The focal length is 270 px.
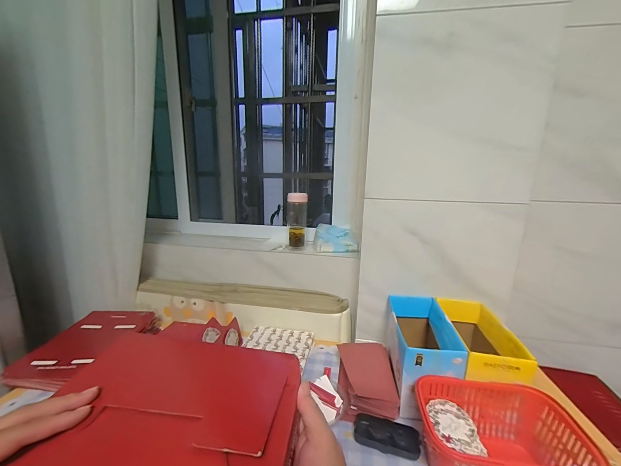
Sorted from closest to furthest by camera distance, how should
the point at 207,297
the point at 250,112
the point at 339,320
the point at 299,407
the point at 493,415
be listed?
the point at 299,407 < the point at 493,415 < the point at 339,320 < the point at 207,297 < the point at 250,112

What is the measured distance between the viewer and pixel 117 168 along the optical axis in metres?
0.732

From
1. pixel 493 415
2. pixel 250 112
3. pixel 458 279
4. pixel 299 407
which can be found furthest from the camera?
pixel 250 112

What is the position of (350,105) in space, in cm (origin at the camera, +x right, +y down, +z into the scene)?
(12.7, -40.3, 84.6)

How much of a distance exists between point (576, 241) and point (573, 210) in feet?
0.311

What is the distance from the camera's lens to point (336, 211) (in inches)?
36.43

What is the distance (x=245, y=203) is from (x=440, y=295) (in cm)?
90.6

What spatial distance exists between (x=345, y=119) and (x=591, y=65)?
602 millimetres

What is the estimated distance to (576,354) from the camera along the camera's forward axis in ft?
2.602

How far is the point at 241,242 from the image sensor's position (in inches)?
38.01

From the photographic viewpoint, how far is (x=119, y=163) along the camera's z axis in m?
0.723

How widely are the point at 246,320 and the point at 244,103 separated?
918 millimetres

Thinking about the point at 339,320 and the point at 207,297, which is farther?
the point at 207,297

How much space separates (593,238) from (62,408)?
1.195 metres

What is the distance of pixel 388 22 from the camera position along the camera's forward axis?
56.1cm

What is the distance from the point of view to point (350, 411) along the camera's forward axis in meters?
0.525

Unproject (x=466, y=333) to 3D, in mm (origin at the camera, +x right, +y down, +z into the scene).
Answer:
(411, 265, 708)

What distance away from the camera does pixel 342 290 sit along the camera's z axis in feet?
2.744

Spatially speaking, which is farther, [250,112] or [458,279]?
[250,112]

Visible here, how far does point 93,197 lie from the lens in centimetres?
78.0

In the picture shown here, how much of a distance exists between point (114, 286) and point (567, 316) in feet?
4.592

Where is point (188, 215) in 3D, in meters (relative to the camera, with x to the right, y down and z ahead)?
(-0.470, -0.069, 1.032)

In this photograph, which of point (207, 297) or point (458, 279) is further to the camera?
point (207, 297)
